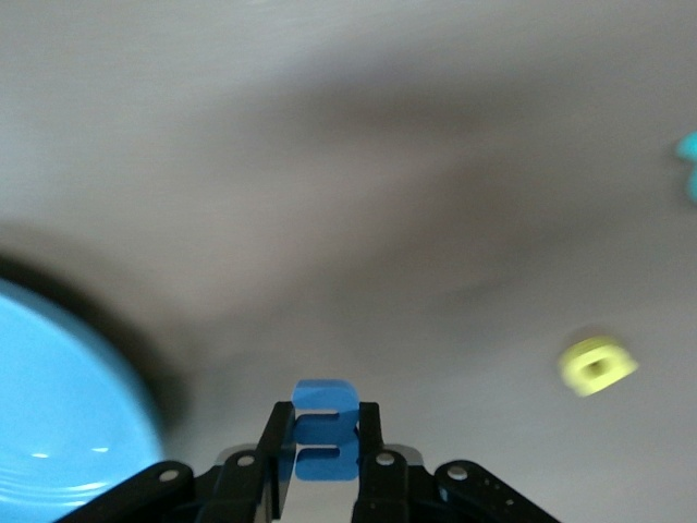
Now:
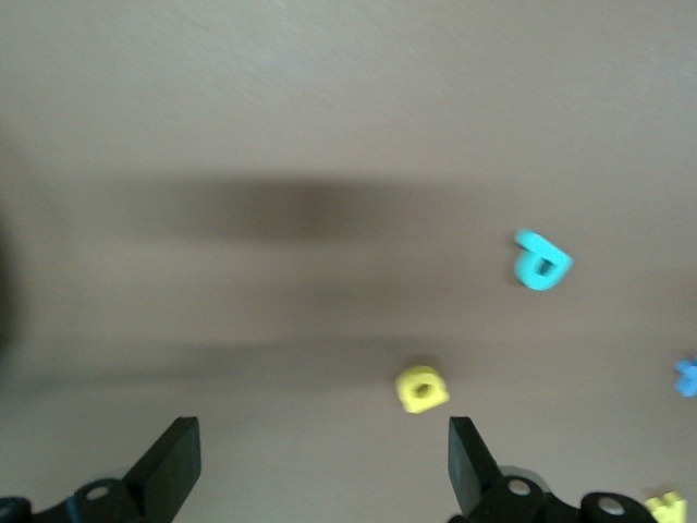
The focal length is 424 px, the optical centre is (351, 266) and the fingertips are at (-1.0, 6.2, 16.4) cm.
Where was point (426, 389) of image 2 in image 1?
[601, 365]
